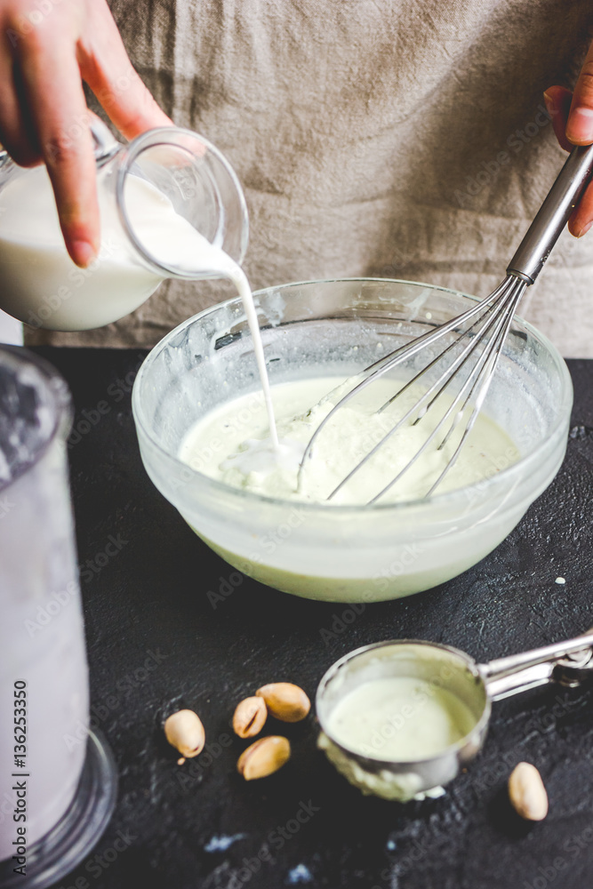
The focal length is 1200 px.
Q1. the depth at the pistachio shell at pixel (527, 792)? Report lengths in inches. Format: JSON
A1. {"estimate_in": 16.9}

Q2. Estimate, in the real 3D scene, the distance from point (328, 583) to the pistachio shell at pixel (527, 792). Report lengths in inches. Format: JSON
A2. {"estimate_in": 4.4}

Q3. Estimate the camera's range to point (328, 583). Report lengths in inches. Format: JSON
A3. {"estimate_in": 19.0}

Q4. Which is the more faraway one, point (296, 17) or point (350, 525)? Format: JSON
A4. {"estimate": "point (296, 17)"}

Q5. Taking depth into account, what's the distance between point (333, 372) and point (296, 17)? Report lengths in inches. Format: JSON
A5. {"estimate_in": 7.2}

